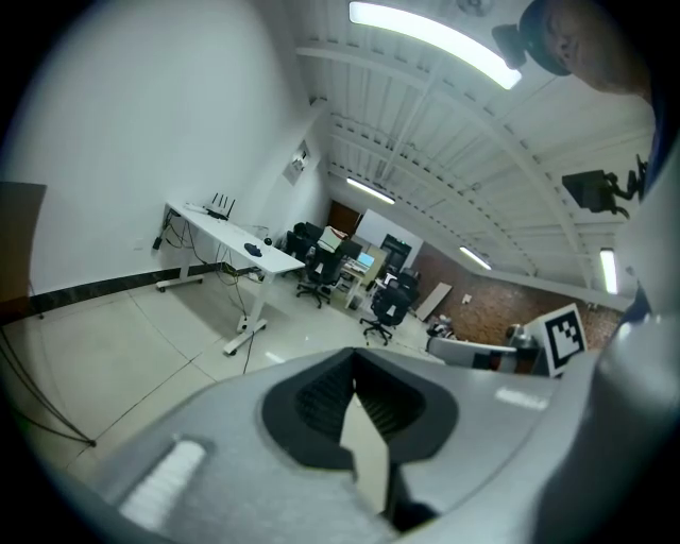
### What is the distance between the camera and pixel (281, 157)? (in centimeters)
around 176.3 centimeters

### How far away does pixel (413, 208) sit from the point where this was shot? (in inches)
around 154.8 inches

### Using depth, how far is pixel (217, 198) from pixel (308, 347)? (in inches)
around 70.9 inches

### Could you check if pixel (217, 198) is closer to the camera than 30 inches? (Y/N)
N

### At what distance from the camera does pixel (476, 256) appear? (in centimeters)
around 337.5 centimeters

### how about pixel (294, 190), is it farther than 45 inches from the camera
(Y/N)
Y

